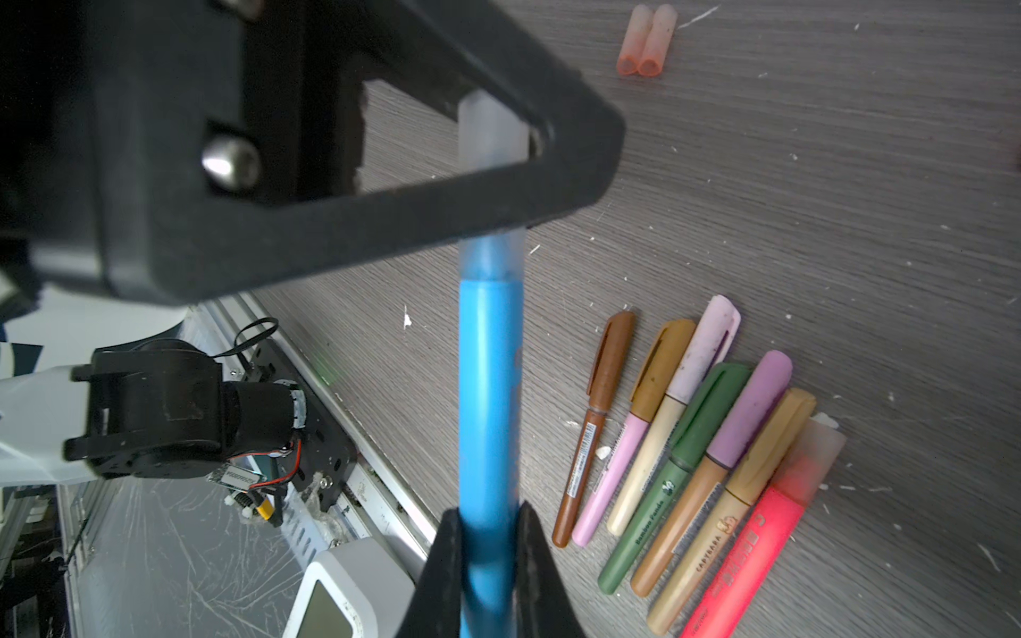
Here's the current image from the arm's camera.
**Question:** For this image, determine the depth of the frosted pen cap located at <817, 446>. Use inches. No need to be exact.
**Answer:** 6

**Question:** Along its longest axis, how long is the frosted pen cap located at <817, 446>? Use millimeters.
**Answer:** 36

